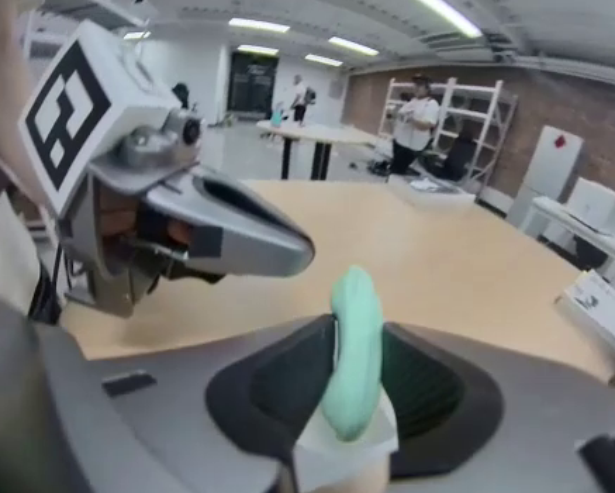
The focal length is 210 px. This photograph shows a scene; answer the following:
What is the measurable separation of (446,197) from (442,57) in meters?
4.827

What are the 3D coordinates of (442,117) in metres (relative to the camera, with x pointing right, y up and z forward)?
(2.296, 2.248, 2.753)

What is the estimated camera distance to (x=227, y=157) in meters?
3.706

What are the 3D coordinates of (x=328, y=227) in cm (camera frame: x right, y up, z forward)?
(4.1, 3.7, 41.3)

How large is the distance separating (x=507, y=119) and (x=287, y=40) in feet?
21.219

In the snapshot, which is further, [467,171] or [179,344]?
[467,171]

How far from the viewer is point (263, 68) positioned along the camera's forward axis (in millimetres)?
5518

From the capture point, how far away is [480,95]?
2198mm

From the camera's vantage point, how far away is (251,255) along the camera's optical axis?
133 millimetres

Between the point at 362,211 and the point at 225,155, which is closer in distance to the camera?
the point at 362,211

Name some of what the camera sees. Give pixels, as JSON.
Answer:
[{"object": "green soap bar", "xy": [356, 320]}]

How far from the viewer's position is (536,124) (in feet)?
5.433

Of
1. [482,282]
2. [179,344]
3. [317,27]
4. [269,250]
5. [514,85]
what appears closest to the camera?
[269,250]

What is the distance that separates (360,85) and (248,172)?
491.4cm

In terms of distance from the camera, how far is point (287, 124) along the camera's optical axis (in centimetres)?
179.3

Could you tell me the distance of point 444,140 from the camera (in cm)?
339.9

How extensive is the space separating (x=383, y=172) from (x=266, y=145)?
2636 mm

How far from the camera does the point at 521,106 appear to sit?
5.883ft
